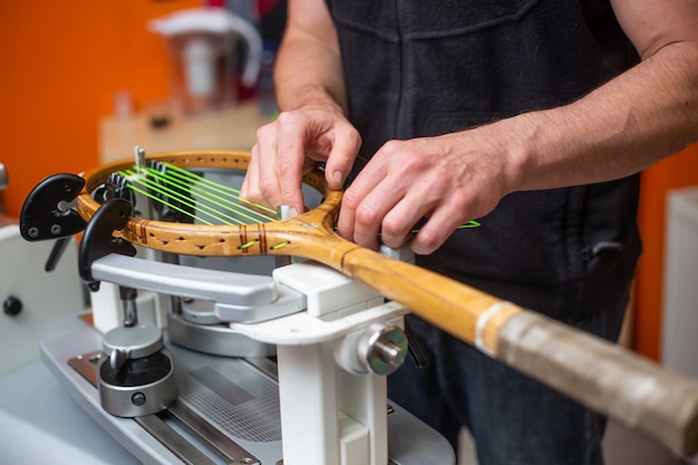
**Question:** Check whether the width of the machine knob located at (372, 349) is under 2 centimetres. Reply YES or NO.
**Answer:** NO

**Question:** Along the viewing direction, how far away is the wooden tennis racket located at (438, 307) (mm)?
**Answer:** 1023 millimetres

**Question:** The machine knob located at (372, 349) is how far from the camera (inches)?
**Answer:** 43.9 inches

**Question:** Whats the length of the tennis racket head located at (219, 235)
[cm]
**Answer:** 24.8 centimetres

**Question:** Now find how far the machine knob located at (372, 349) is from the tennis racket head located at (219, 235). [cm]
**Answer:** 18.6 centimetres

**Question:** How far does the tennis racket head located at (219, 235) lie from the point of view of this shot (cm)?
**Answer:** 116.5 centimetres

